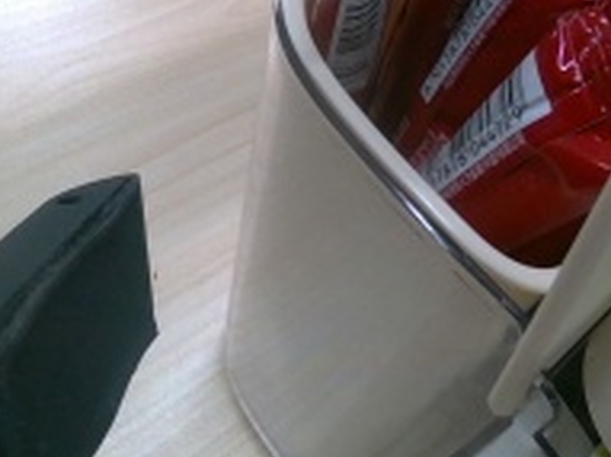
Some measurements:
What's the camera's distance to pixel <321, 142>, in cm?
Roughly 10.3 centimetres
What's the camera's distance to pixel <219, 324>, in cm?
Roughly 22.4 centimetres
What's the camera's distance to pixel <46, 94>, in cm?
Roughly 26.0 centimetres
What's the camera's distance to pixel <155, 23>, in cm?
Roughly 29.1 centimetres
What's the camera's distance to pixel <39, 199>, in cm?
Roughly 23.6 centimetres
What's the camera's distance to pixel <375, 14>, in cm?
Roughly 11.1 centimetres
